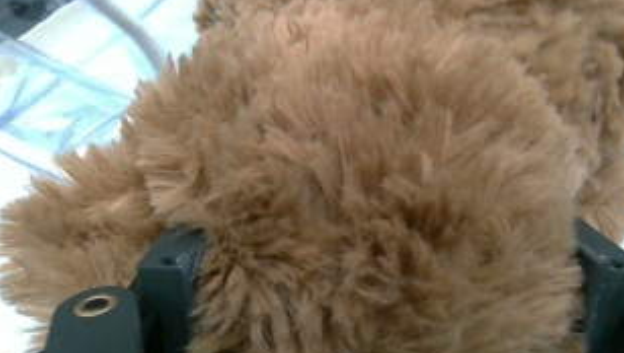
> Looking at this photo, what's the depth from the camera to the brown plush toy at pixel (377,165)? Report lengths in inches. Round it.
Roughly 3 inches.
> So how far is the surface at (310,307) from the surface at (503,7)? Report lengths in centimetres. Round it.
Close to 7 centimetres.
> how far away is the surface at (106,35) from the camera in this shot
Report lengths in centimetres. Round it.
I'd say 35 centimetres.
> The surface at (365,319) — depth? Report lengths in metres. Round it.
The depth is 0.07 metres.
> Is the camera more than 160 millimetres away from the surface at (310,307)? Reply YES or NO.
NO
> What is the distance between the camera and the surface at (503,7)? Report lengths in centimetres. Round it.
Its depth is about 9 centimetres.
